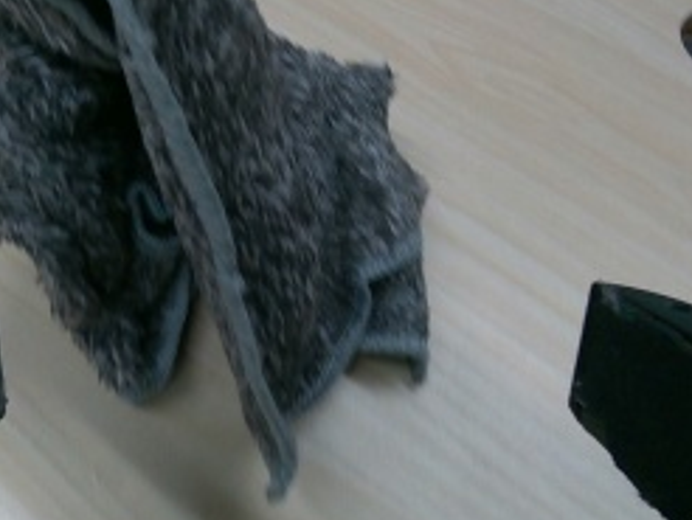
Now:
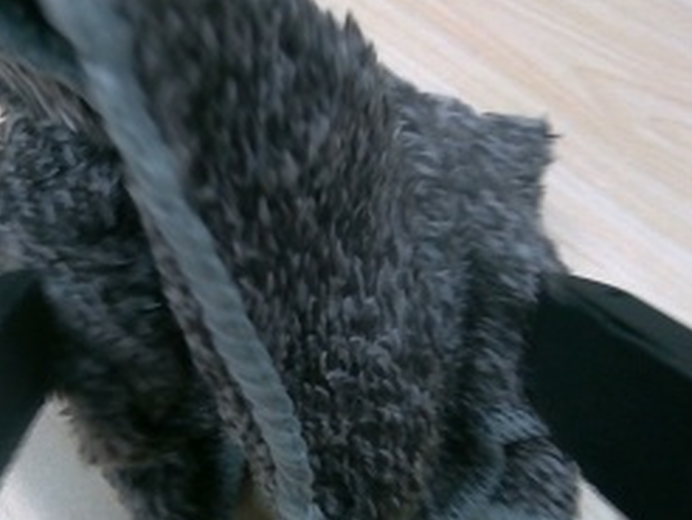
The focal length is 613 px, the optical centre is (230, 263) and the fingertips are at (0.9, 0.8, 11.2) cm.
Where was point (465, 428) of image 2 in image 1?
[345, 282]
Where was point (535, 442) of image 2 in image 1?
[395, 286]
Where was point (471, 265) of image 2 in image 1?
[339, 165]
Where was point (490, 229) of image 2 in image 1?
[350, 138]
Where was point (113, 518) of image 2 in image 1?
[85, 377]
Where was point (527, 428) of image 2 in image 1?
[384, 270]
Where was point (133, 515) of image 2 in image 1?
[98, 370]
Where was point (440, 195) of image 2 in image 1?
[311, 112]
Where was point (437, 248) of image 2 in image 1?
[312, 147]
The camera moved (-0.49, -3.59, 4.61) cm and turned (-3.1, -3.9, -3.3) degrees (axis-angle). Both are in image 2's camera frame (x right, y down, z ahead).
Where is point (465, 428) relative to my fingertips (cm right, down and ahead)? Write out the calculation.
In image 1: (345, 282)
Lens distortion: small
Corrected for the turn = (345, 282) rotated by (3.1, 3.9, 3.3) degrees = (388, 257)
Parallax in y = 257 - 428 = -171 px
Pixels from centre = 257 - 263 = -6 px
Depth = (focal length * move down - pixels from centre * move ahead) / parallax = (613 * (-3.59) - (-6) * 4.61) / (-171) = (-2200.67 - (-27.66)) / (-171) = -2173.01 / (-171) = 12.7 cm
Right of the camera = (x - centre x) * depth / focal length = (465 - 230) * 12.7 / 613 = 4.9 cm
Down from the camera = (y - centre y) * depth / focal length = (428 - 263) * 12.7 / 613 = 3.4 cm
From the fingertips = (right, down, depth) - fingertips = (4.9, 3.4, 12.7) - (0.9, 0.8, 11.2) = (4.0, 2.6, 1.5) cm
Between the fingers? no
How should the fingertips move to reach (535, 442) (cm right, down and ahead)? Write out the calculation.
In image 1: (395, 286)
Lens distortion: small
Corrected for the turn = (395, 286) rotated by (3.1, 3.9, 3.3) degrees = (440, 264)
Parallax in y = 264 - 442 = -178 px
Pixels from centre = 264 - 263 = 1 px
Depth = (focal length * move down - pixels from centre * move ahead) / parallax = (613 * (-3.59) - 1 * 4.61) / (-178) = (-2200.67 - 4.61) / (-178) = -2205.28 / (-178) = 12.4 cm
Right of the camera = (x - centre x) * depth / focal length = (535 - 230) * 12.4 / 613 = 6.2 cm
Down from the camera = (y - centre y) * depth / focal length = (442 - 263) * 12.4 / 613 = 3.6 cm
From the fingertips = (right, down, depth) - fingertips = (6.2, 3.6, 12.4) - (0.9, 0.8, 11.2) = (5.3, 2.8, 1.2) cm
Between the fingers? no
